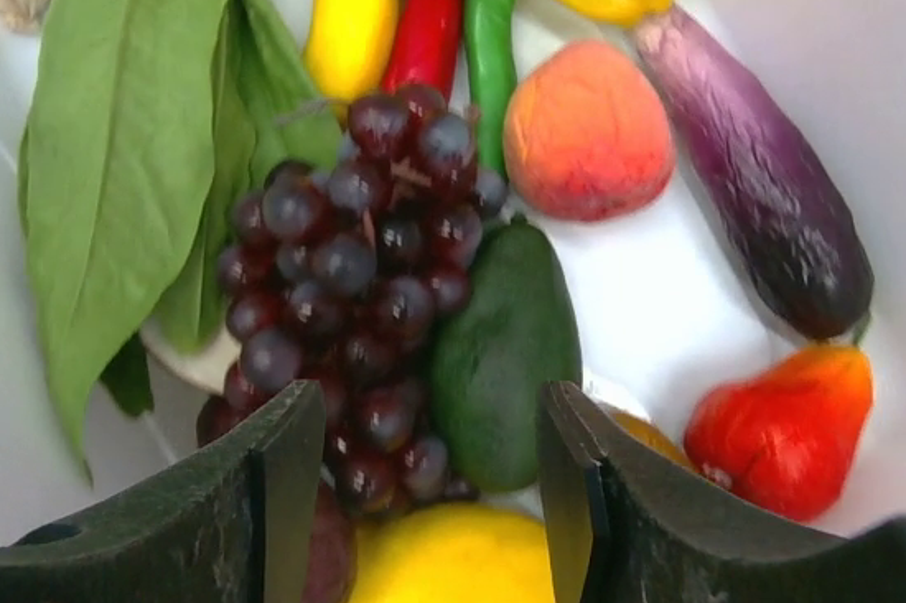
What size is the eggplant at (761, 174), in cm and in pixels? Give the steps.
Real size ~ 14.3 cm
Opposite edges: (671, 10), (847, 331)
Size in the image = sqrt((847 - 671)**2 + (331 - 10)**2) = 366 px
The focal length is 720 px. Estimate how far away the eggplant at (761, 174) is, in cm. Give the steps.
Distance from the camera = focal length * real size / size in the image = 720 * 14.3 / 366 = 28.1 cm
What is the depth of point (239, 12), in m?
0.271
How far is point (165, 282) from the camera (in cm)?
23.1
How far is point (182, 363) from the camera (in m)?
0.245
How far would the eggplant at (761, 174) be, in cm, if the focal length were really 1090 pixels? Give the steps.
Distance from the camera = focal length * real size / size in the image = 1090 * 14.3 / 366 = 42.6 cm
